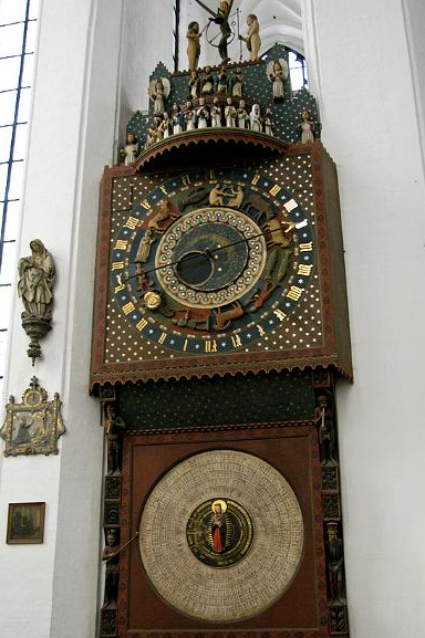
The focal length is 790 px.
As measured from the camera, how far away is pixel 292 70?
1852 centimetres

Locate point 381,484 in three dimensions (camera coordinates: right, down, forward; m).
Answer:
(1.67, 1.64, 7.75)

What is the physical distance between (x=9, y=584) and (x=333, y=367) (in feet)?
12.6

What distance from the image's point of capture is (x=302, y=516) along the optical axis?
25.4 feet

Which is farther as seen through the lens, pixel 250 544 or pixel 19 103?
pixel 19 103

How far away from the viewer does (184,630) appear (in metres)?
7.63

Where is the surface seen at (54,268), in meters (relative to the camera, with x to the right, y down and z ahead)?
(-1.75, -0.56, 8.82)

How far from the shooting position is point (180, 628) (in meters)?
7.66

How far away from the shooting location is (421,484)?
7.63 meters

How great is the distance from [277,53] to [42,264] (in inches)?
155

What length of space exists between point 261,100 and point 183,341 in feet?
10.9

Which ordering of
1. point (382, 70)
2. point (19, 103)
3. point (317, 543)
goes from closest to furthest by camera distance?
point (317, 543) → point (382, 70) → point (19, 103)

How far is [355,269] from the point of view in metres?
8.69

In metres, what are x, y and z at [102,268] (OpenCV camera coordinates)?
(-1.24, -0.57, 8.92)

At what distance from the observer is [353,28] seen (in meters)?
9.80

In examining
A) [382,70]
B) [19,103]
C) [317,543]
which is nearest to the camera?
[317,543]

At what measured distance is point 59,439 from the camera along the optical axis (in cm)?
812

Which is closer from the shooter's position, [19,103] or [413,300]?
[413,300]

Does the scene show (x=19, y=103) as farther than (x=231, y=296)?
Yes

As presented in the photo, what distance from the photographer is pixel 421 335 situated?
814 cm

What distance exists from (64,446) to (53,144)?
3.68 metres

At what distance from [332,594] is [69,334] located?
150 inches

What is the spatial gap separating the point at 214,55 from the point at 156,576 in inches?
416
